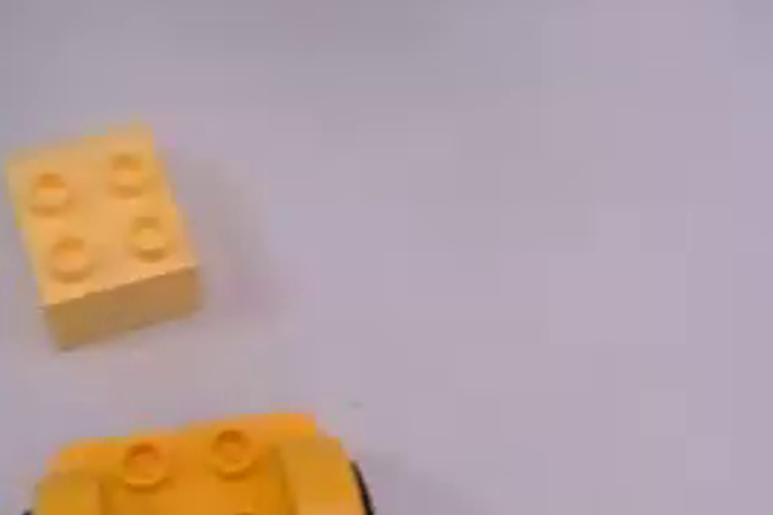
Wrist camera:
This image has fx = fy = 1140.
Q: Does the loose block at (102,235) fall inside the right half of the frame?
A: No
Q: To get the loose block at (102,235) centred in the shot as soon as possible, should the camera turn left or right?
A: Left
